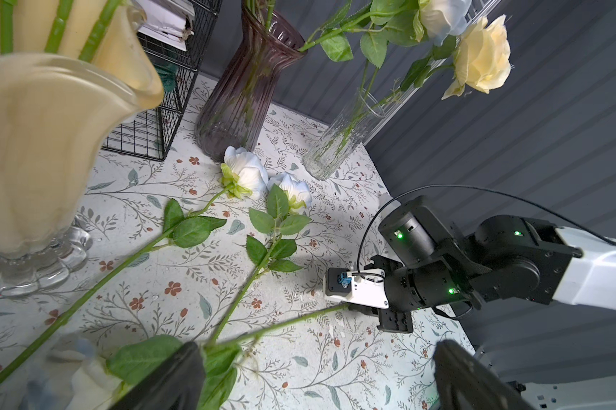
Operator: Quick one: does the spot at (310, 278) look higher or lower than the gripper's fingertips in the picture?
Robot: higher
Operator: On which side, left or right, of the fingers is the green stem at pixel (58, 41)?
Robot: left
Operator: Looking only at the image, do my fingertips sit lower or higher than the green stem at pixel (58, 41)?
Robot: lower
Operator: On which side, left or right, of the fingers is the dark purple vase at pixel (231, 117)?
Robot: left
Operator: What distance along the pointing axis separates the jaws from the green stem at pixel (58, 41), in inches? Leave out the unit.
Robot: 4.2
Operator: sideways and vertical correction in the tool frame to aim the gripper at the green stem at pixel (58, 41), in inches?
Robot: left by 5.9, then up by 4.3
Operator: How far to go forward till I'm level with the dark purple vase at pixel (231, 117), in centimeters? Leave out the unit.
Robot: 33.5
